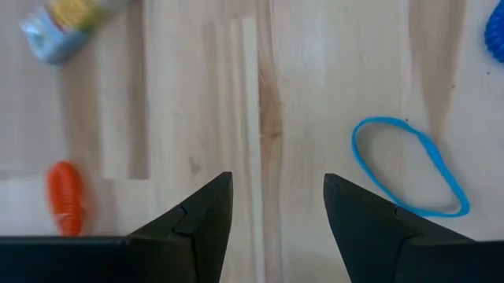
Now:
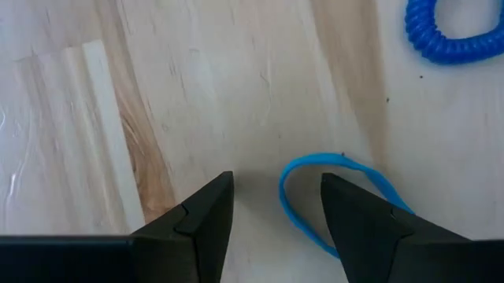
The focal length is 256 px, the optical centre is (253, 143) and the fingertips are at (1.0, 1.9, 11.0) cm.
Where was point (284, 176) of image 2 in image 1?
[357, 127]
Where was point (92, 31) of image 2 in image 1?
[250, 9]
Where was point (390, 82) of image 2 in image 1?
[460, 74]
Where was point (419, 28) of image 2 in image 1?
[495, 34]
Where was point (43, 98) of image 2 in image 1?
[212, 50]
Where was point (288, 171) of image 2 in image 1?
[361, 125]
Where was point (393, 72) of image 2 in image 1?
[464, 66]
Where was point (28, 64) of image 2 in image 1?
[207, 28]
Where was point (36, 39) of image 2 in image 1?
[215, 12]
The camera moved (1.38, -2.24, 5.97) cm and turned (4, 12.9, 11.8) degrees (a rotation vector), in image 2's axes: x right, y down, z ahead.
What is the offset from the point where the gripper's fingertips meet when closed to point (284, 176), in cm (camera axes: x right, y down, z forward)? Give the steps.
Match in image 1: (357, 127)
Lens distortion: small
With the camera's turn undone = (357, 127) rotated by (-4, -12.9, -11.8) degrees = (291, 131)
Disparity in y = 131 - 176 = -45 px
Pixels from centre = 131 - 143 = -12 px
Depth = (focal length * move down - pixels from centre * move ahead) / disparity = (256 * (-2.24) - (-12) * 5.97) / (-45) = (-573.44 - (-71.64)) / (-45) = -501.8 / (-45) = 11.2 cm
Right of the camera = (x - centre x) * depth / focal length = (284 - 253) * 11.2 / 256 = 1.4 cm
Down from the camera = (y - centre y) * depth / focal length = (176 - 143) * 11.2 / 256 = 1.4 cm
Offset = (right, down, depth) - fingertips = (1.4, 1.4, 11.2) - (1.0, 1.9, 11.0) = (0.4, -0.5, 0.2) cm
Between the fingers? yes
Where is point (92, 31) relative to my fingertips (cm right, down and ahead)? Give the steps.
Match in image 1: (250, 9)
Lens distortion: small
With the camera's turn undone = (250, 9) rotated by (-4, -12.9, -11.8) degrees = (167, 36)
Disparity in x = 167 - 92 = 75 px
Pixels from centre = 167 - 253 = -86 px
Depth = (focal length * move right - pixels from centre * move ahead) / disparity = (256 * 1.38 - (-86) * 5.97) / 75 = (353.28 - (-513.42)) / 75 = 866.7 / 75 = 11.6 cm
Right of the camera = (x - centre x) * depth / focal length = (92 - 253) * 11.6 / 256 = -7.3 cm
Down from the camera = (y - centre y) * depth / focal length = (31 - 143) * 11.6 / 256 = -5.1 cm
Offset = (right, down, depth) - fingertips = (-7.3, -5.1, 11.6) - (1.0, 1.9, 11.0) = (-8.3, -7.0, 0.6) cm
Between the fingers? no
